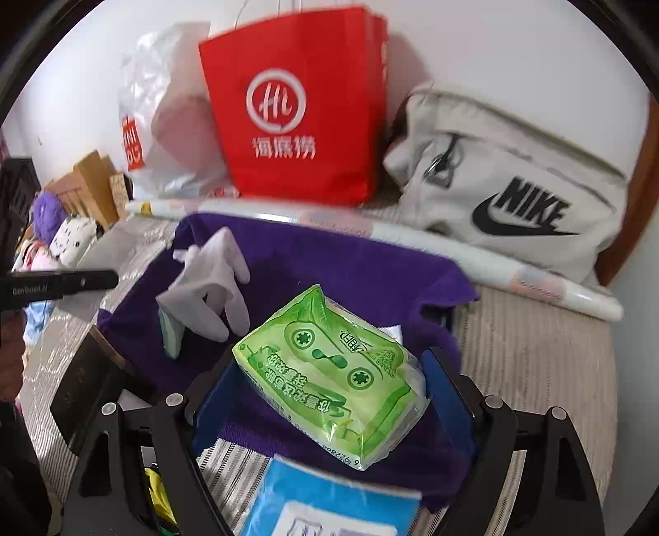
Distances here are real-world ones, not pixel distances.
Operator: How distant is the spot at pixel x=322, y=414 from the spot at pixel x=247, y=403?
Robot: 5.1 in.
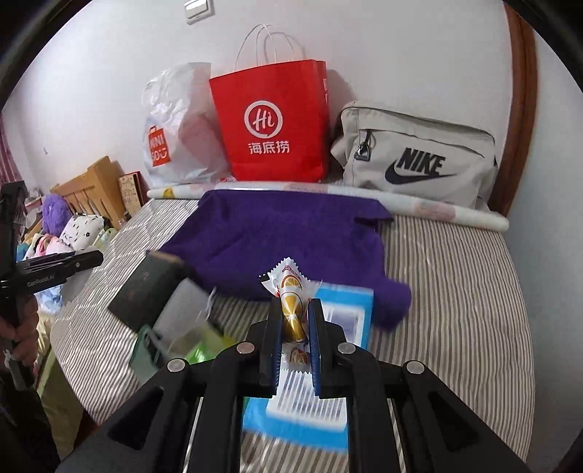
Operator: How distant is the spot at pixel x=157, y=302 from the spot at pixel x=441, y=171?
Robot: 19.4 in.
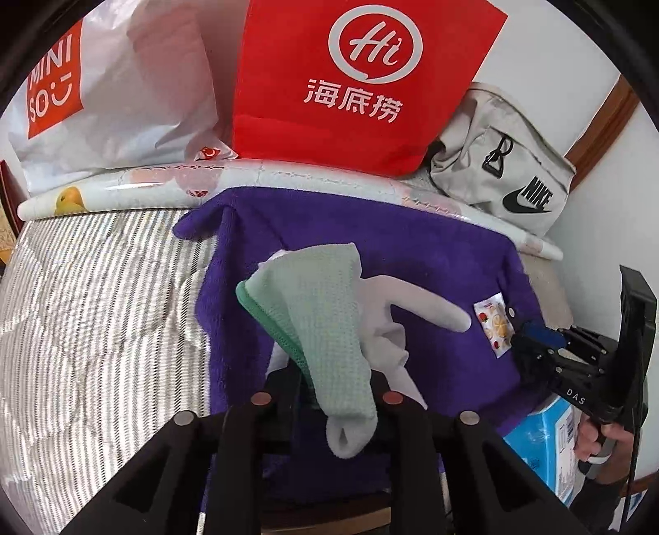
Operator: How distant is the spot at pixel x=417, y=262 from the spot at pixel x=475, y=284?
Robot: 3.1 in.
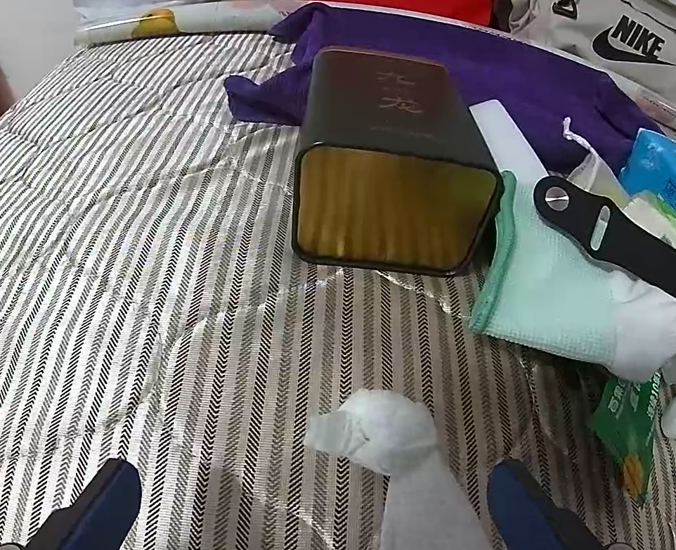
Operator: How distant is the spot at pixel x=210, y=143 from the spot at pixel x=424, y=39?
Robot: 10.3 in.
